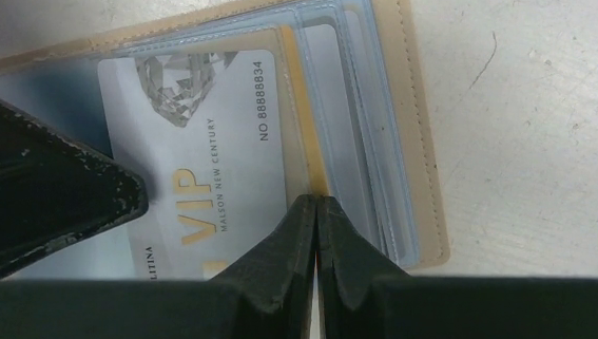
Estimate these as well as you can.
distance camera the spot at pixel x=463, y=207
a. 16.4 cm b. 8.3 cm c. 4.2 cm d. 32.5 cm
a

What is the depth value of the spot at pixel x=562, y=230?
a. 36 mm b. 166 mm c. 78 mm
b

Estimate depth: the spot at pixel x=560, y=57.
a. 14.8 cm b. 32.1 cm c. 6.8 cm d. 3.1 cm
a

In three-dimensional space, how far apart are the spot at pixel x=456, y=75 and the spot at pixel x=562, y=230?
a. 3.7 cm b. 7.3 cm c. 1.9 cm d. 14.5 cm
b

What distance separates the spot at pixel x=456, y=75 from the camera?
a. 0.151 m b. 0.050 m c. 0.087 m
a

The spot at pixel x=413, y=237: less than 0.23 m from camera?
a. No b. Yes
b

